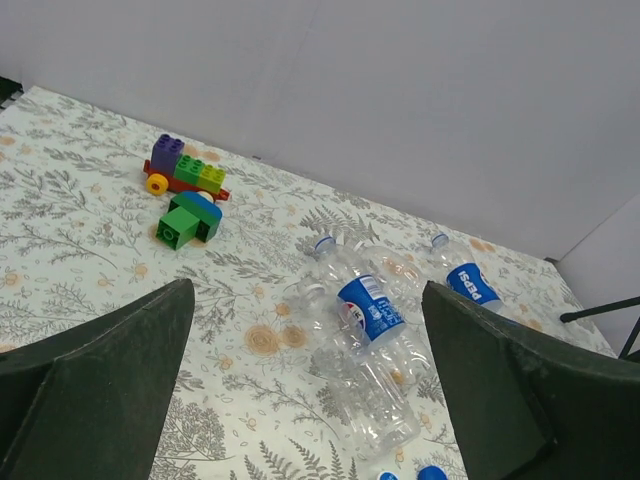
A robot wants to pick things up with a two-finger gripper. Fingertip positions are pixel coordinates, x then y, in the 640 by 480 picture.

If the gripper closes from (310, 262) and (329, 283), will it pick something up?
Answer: No

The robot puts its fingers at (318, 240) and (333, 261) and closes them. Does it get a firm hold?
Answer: Yes

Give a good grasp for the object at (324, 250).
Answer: [[315, 240], [334, 260]]

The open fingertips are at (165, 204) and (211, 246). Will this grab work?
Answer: Yes

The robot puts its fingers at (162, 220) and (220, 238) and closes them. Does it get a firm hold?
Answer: Yes

